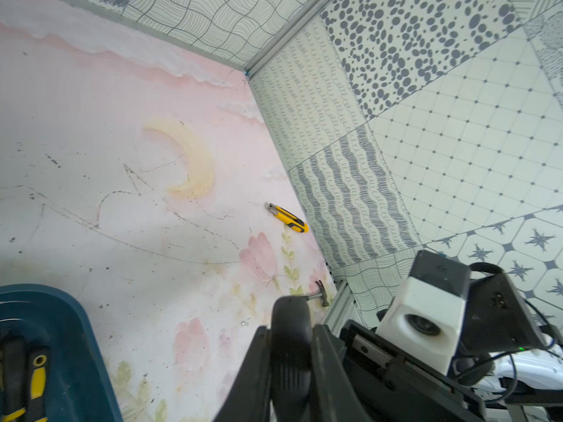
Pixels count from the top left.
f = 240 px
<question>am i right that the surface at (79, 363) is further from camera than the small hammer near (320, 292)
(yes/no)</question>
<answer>No</answer>
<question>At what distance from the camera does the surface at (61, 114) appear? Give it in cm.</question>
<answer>32.7</answer>
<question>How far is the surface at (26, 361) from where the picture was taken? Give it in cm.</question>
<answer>22.5</answer>
